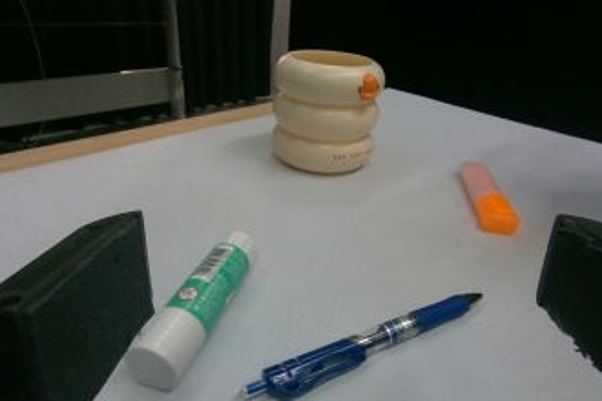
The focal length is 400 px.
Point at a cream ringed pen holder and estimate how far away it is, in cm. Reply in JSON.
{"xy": [329, 81], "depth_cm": 33.0}
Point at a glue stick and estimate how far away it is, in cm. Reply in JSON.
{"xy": [170, 339], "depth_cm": 16.9}
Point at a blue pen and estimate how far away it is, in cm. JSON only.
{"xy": [290, 378], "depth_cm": 17.5}
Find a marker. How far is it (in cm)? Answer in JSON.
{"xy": [495, 214], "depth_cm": 30.8}
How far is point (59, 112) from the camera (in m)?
1.565
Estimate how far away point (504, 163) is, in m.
0.439
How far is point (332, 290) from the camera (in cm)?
23.9
